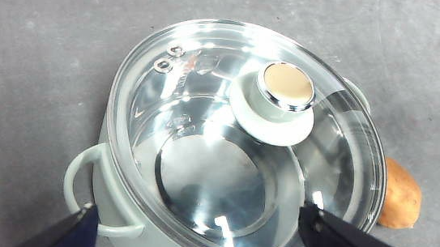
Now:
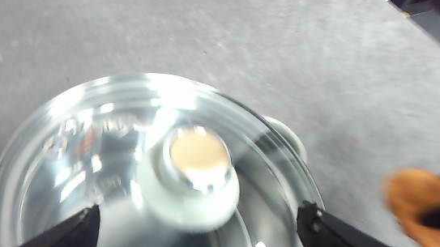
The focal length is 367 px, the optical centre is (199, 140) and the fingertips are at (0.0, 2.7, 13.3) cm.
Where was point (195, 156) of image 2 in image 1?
[284, 85]
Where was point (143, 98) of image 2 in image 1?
[237, 42]
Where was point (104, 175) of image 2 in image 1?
[188, 107]
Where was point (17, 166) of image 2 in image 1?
[132, 75]
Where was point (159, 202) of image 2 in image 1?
[245, 118]
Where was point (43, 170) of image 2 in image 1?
[151, 85]
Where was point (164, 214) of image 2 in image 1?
[248, 128]
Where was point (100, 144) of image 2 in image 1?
[193, 78]
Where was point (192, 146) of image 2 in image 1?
[283, 75]
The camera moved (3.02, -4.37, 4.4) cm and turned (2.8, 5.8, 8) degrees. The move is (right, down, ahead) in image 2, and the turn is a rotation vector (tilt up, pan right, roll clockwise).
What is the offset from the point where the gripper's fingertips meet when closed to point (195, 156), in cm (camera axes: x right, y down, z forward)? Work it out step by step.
Same point in image 1: (284, 85)
Lens distortion: small
With the camera's turn undone = (284, 85) rotated by (-2.8, -5.8, -8) degrees = (238, 96)
Parallax in y = 96 − 156 = -60 px
Pixels from centre = 96 − 140 = -44 px
Depth = (focal length × move down − pixels from centre × move ahead) / parallax = (367 × (-4.37) − (-44) × 4.4) / (-60) = (-1603.79 − (-193.6)) / (-60) = -1410.19 / (-60) = 23.5 cm
Right of the camera = (x − centre x) × depth / focal length = (195 − 199) × 23.5 / 367 = -0.3 cm
Down from the camera = (y − centre y) × depth / focal length = (156 − 140) × 23.5 / 367 = 1.0 cm
From the fingertips = (right, down, depth) − fingertips = (-0.3, 1.0, 23.5) − (0.0, 2.7, 13.3) = (-0.3, -1.7, 10.2) cm
Between the fingers? no
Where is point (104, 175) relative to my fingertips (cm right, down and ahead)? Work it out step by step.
Same point in image 1: (188, 107)
Lens distortion: small
With the camera's turn undone = (188, 107) rotated by (-2.8, -5.8, -8) degrees = (148, 129)
Parallax in y = 129 − 175 = -46 px
Pixels from centre = 129 − 140 = -11 px
Depth = (focal length × move down − pixels from centre × move ahead) / parallax = (367 × (-4.37) − (-11) × 4.4) / (-46) = (-1603.79 − (-48.4)) / (-46) = -1555.39 / (-46) = 33.8 cm
Right of the camera = (x − centre x) × depth / focal length = (104 − 199) × 33.8 / 367 = -8.7 cm
Down from the camera = (y − centre y) × depth / focal length = (175 − 140) × 33.8 / 367 = 3.2 cm
From the fingertips = (right, down, depth) − fingertips = (-8.7, 3.2, 33.8) − (0.0, 2.7, 13.3) = (-8.7, 0.5, 20.5) cm
Between the fingers? no
